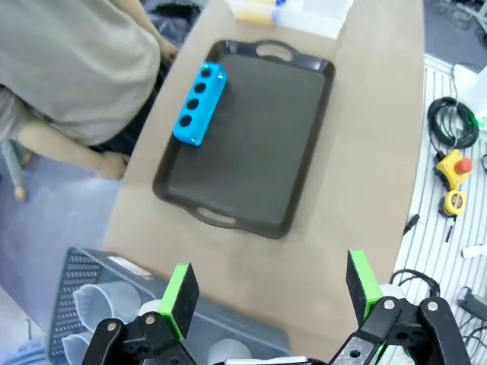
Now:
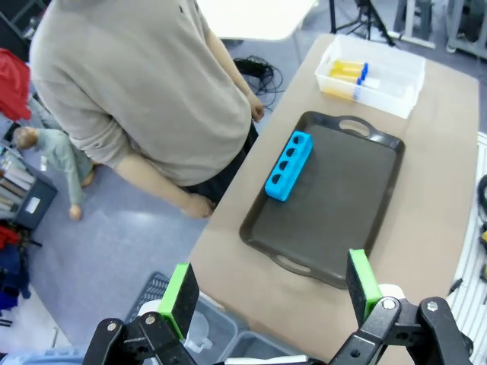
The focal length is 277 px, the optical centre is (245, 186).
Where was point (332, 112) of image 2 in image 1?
[247, 39]
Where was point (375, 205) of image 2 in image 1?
[304, 138]
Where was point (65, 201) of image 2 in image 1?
[9, 185]
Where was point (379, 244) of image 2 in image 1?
[312, 181]
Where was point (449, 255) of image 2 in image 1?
[399, 190]
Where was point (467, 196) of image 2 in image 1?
[416, 123]
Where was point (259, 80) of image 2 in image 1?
[187, 22]
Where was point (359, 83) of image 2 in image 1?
[278, 4]
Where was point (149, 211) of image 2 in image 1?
[89, 176]
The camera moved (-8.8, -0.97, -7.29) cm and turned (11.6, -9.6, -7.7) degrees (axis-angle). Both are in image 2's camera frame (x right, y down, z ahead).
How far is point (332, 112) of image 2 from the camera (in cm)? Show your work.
Match in image 1: (247, 39)
Lens distortion: too large to triangulate
Depth ≈ 72.5 cm
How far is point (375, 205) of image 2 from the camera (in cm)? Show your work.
Match in image 1: (304, 138)
Lens distortion: too large to triangulate
Depth ≈ 58.5 cm
